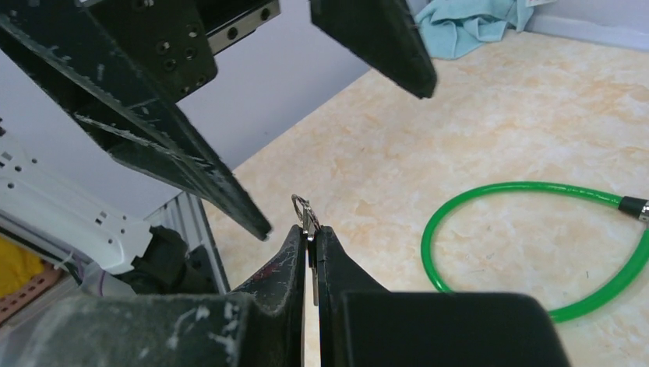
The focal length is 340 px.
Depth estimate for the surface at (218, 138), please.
Approximately 29.3 inches.
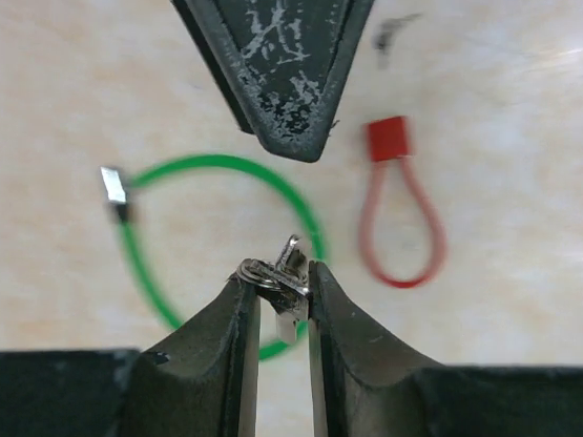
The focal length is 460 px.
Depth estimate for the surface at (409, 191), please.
Approximately 14.7 inches.
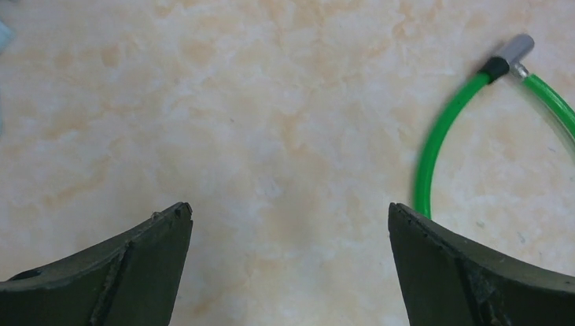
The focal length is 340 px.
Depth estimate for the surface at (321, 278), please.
Approximately 10.3 inches.
